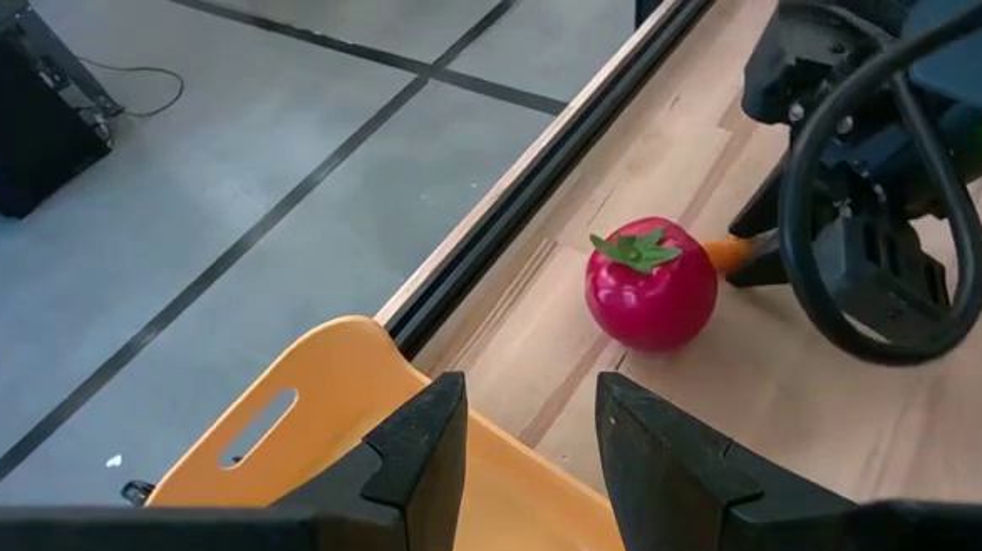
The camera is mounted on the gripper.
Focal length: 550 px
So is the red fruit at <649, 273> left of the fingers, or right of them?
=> right
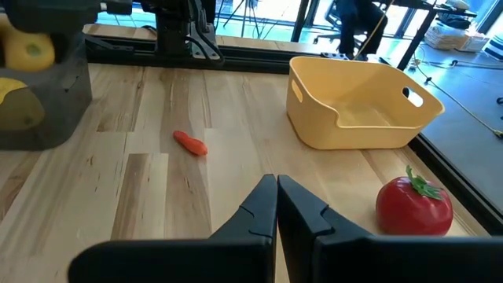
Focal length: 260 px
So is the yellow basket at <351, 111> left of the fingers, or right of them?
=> right
